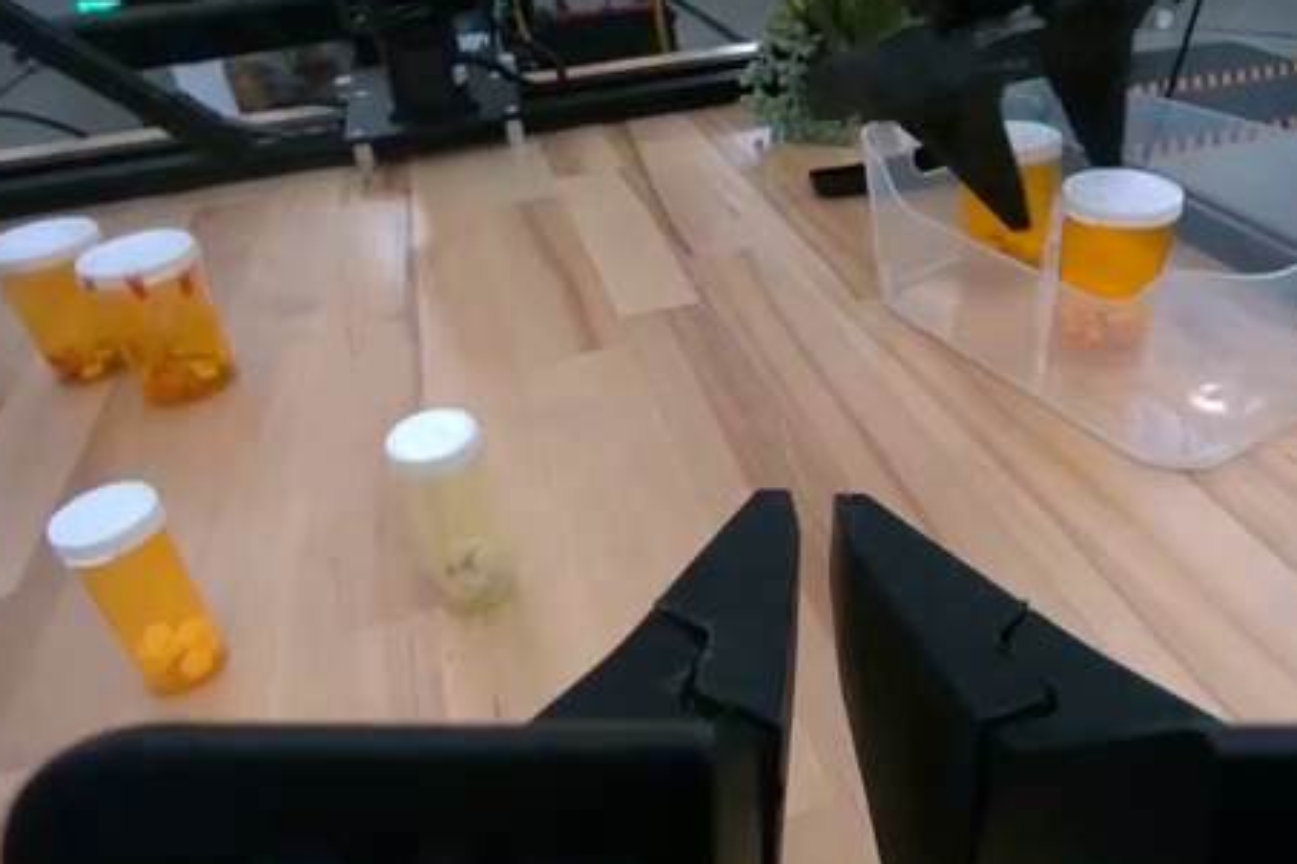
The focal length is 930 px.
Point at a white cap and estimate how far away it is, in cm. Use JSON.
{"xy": [113, 518], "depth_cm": 25.0}
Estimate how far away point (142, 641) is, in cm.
26.5
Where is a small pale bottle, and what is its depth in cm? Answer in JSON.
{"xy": [437, 446], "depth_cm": 27.2}
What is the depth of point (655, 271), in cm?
50.2
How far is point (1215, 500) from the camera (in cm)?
32.3
